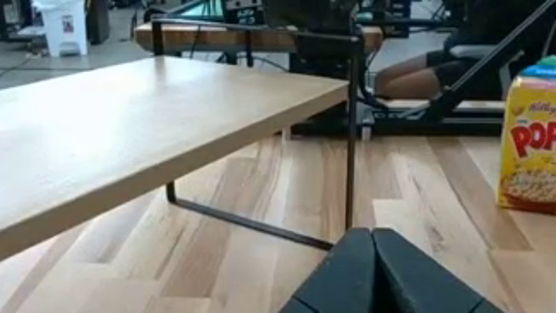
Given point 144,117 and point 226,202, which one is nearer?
point 144,117

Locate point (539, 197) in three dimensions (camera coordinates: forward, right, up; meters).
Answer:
(0.524, 0.258, -0.040)

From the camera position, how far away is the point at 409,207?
547 mm

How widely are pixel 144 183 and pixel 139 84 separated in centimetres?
17.2

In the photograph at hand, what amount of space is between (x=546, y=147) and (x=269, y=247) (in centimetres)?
27.8

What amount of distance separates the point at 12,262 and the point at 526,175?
46.8 cm

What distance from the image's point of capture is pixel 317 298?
73 mm

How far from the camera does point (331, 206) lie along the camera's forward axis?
556 millimetres

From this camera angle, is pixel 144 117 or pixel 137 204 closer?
pixel 144 117

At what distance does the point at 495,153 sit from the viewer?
2.244ft

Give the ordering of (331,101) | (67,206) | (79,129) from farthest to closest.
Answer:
1. (331,101)
2. (79,129)
3. (67,206)

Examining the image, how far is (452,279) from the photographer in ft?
0.260

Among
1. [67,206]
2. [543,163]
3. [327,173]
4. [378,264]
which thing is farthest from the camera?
[327,173]

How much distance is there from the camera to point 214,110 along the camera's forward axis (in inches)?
13.58

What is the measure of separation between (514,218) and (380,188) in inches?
5.49

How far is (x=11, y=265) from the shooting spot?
0.464 metres

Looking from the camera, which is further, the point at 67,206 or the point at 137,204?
the point at 137,204

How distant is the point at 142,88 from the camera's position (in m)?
0.393

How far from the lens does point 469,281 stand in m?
0.423

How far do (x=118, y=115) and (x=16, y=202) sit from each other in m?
0.121

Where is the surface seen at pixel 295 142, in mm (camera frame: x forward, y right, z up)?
(731, 24, 18)

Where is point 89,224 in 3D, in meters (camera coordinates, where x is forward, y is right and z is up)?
(0.530, -0.173, -0.064)

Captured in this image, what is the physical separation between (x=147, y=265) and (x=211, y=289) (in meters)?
0.066
